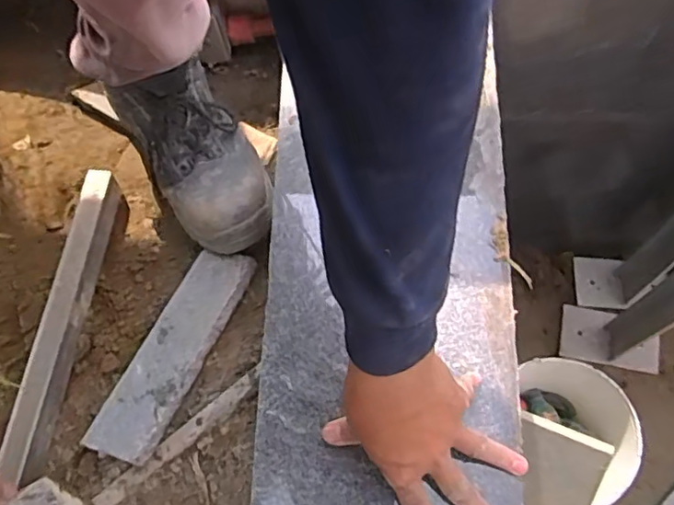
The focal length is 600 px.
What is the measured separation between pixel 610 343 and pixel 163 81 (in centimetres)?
137.5

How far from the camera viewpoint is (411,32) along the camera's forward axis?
0.211m

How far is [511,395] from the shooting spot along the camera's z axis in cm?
47.9

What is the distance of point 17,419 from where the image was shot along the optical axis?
566 millimetres

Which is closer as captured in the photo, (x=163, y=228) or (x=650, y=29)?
(x=163, y=228)

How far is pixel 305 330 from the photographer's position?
512 millimetres

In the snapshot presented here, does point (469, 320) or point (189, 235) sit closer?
point (469, 320)

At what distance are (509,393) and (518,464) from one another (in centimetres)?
5.8

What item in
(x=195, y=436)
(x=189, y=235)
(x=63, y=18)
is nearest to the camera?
(x=195, y=436)

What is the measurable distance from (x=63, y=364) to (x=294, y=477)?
28.8 centimetres

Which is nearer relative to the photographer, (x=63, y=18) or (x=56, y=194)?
(x=56, y=194)

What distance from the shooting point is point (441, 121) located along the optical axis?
0.810ft

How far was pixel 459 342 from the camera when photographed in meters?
0.503

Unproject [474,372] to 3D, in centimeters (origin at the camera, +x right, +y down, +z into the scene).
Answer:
(11.5, 10.0, 49.0)

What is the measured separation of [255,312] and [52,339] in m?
0.201

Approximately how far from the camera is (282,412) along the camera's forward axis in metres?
0.483

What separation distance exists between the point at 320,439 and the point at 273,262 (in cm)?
15.9

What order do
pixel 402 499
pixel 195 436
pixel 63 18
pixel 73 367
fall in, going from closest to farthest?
pixel 402 499 < pixel 195 436 < pixel 73 367 < pixel 63 18

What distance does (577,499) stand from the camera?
104.2 cm

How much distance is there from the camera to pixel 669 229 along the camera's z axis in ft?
4.681

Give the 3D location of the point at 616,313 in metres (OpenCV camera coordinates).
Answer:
(0.760, 0.167, 1.594)

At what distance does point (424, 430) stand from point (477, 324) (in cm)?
14.0

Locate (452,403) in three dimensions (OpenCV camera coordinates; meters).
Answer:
(0.081, 0.105, 0.409)
